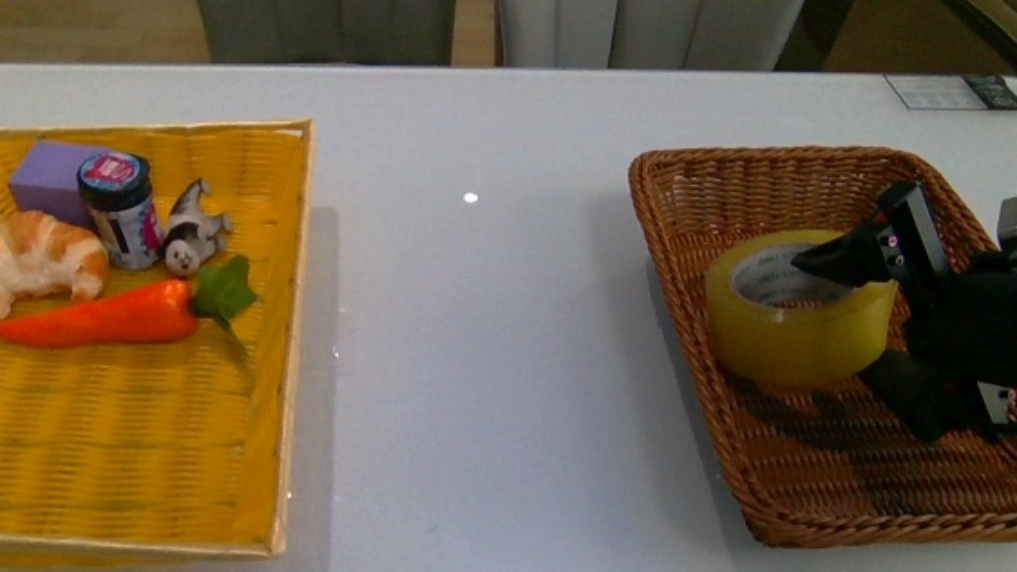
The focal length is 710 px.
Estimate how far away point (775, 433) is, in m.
0.466
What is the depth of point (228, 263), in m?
0.540
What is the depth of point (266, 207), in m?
0.614
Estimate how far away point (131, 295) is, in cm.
49.9
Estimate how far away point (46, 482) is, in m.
0.456
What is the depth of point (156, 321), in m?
0.517
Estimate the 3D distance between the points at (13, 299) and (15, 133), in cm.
17.7
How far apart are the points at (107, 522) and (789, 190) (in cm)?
59.1
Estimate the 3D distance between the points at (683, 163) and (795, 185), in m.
0.107
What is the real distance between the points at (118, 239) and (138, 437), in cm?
16.9
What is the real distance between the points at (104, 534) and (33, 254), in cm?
22.9
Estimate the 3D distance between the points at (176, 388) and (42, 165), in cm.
22.9
